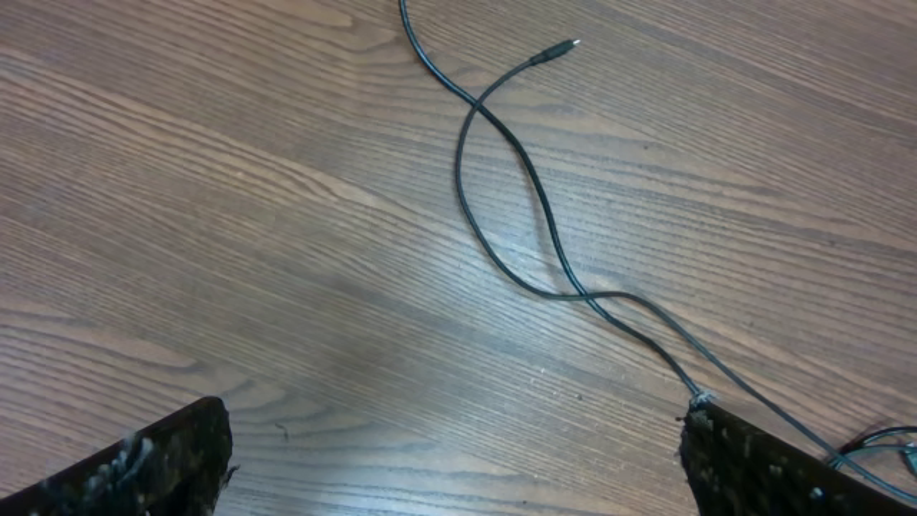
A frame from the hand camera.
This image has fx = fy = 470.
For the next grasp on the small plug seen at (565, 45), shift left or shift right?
Should be right.
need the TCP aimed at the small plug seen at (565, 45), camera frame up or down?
Should be up.
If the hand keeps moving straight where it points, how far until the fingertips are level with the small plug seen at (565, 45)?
Close to 34.0 cm.
